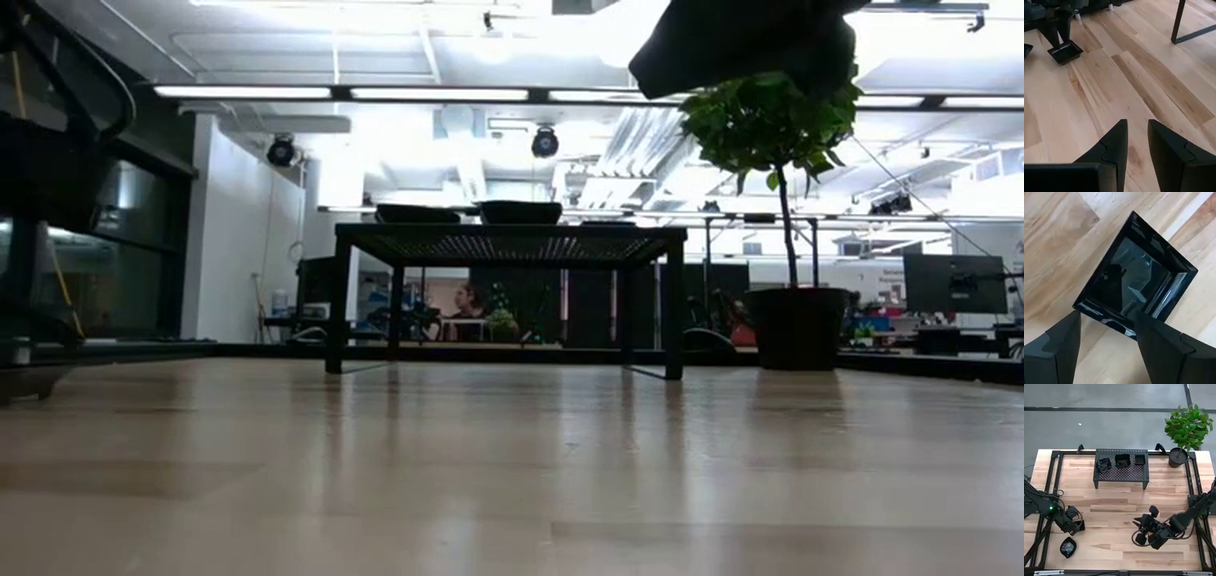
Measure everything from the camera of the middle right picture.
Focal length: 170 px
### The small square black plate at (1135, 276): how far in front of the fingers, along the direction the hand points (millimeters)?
13 mm

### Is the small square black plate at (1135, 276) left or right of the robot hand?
Right

